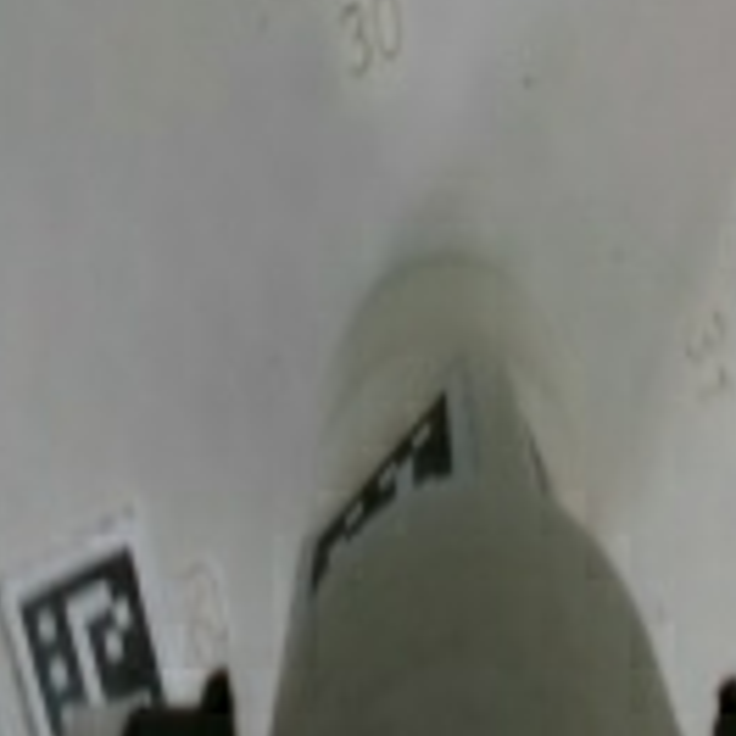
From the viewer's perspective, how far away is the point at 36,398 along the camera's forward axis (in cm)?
14.5

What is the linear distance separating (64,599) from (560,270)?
87 millimetres

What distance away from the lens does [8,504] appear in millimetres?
148

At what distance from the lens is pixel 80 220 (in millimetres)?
139

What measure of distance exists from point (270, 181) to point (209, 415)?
0.024 metres

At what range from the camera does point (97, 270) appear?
14.0cm

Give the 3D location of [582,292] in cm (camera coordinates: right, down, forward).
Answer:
(3.4, -0.7, 13.6)

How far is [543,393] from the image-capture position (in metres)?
0.138

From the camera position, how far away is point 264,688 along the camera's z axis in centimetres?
15.2

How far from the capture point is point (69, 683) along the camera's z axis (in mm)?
153

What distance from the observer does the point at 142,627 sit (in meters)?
0.151

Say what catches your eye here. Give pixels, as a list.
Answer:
- leg [465,638]

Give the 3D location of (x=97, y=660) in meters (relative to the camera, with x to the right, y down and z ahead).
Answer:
(-0.045, 0.028, 0.152)

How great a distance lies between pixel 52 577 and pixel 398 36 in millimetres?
76

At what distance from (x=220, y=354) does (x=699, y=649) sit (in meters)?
0.084
